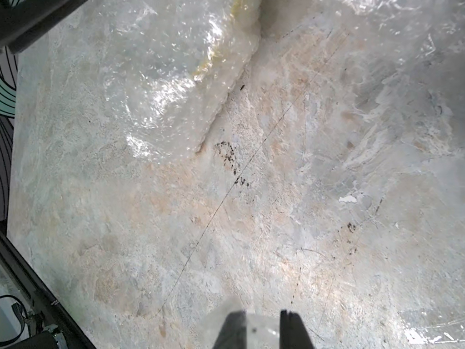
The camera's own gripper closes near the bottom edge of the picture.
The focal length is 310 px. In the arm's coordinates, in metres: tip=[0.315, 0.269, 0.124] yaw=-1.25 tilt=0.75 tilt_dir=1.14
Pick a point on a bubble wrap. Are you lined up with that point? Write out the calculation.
Bubble wrap: pixel (179, 11)
Where the gripper would land, going straight down: (361, 245)
Error right in the picture ≈ -0.130 m
Error up in the picture ≈ 0.159 m
Picture right, in the arm's axes = (cos(yaw), sin(yaw)) = (cos(-1.25), sin(-1.25)) = (0.315, -0.949)
Picture up, in the arm's axes = (-sin(yaw), cos(yaw)) = (0.949, 0.315)
Move = error right × picture right + error up × picture up = -0.130 × (0.315, -0.949) + 0.159 × (0.949, 0.315) = (0.110, 0.173) m
Target = tip + move = (0.315, 0.269) + (0.110, 0.173) = (0.425, 0.442) m
Length of the move = √(0.110² + 0.173²) = 0.205 m
Lined up (within 0.02 m)? 0.205 ≥ 0.02, so no
